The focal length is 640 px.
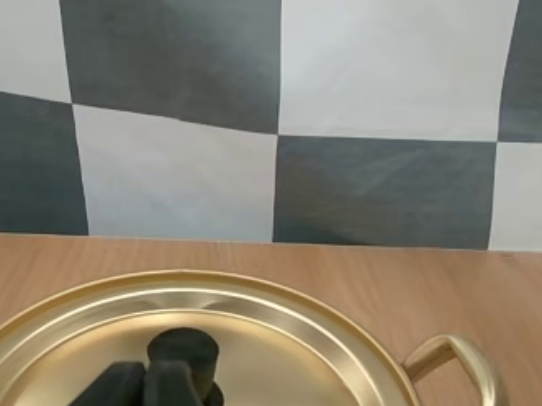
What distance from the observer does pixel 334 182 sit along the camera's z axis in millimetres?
461

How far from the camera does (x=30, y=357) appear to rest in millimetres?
246

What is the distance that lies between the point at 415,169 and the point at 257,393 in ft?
0.88

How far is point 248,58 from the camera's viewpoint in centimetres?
43.5

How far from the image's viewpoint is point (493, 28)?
44.0 cm

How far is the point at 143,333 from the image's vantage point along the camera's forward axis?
0.27 m

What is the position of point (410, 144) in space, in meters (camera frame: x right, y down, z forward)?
(0.097, -0.040, 0.458)

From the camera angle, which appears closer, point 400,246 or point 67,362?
point 67,362

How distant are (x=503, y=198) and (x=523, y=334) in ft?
0.39

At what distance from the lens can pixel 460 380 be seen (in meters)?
0.34

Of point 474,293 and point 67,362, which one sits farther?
point 474,293

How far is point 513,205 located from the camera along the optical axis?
472 mm

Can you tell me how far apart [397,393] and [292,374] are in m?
0.04

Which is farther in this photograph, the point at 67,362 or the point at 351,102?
the point at 351,102

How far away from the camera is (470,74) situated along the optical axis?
0.45 m

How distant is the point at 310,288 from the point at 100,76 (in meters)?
0.21

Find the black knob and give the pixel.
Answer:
[187, 344]

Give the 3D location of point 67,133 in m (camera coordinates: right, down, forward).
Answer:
(-0.155, -0.053, 0.476)
